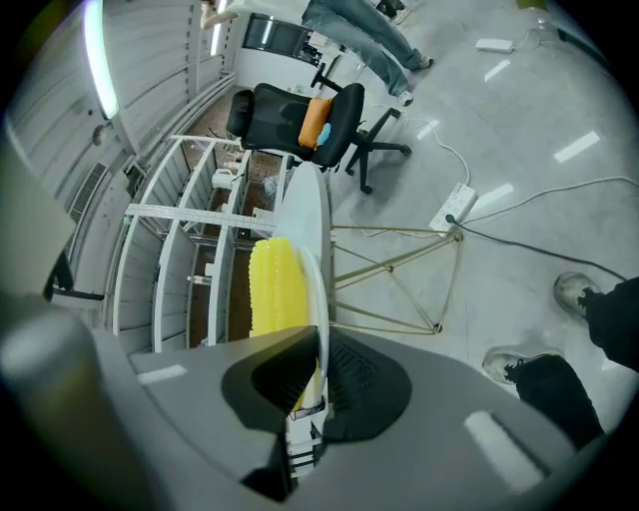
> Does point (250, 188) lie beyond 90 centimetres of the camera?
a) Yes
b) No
a) Yes
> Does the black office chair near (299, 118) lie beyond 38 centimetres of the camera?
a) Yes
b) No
a) Yes
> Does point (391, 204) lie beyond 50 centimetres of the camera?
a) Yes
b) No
a) Yes
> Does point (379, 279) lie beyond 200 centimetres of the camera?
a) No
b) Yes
a) No
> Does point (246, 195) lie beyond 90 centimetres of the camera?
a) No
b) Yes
b) Yes
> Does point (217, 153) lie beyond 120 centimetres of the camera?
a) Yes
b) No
a) Yes
